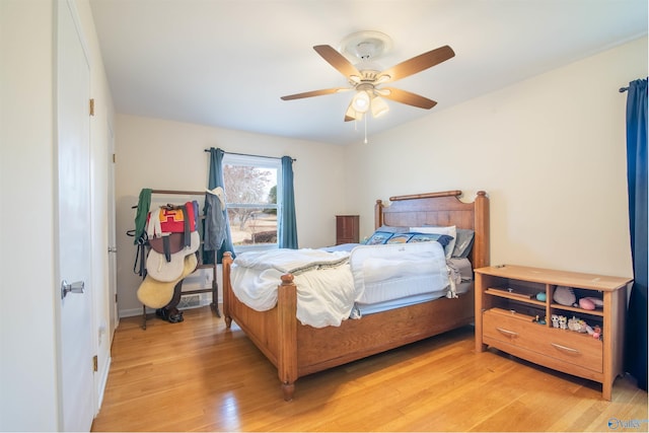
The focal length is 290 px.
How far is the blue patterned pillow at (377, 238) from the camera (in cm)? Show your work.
Opposite edges: (365, 244), (393, 233)
True span ≈ 37.4 cm
Apparent span = √((393 - 365)² + (244 - 233)²) = 30 px
Depth = focal length × true span / apparent span = 290 × 37.4 / 30 = 361.5 cm
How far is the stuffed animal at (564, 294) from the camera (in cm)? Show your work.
Opposite edges: (552, 296), (576, 296)
True span ≈ 17.4 cm
Apparent span = 576 - 552 = 24 px
Depth = focal length × true span / apparent span = 290 × 17.4 / 24 = 210.2 cm
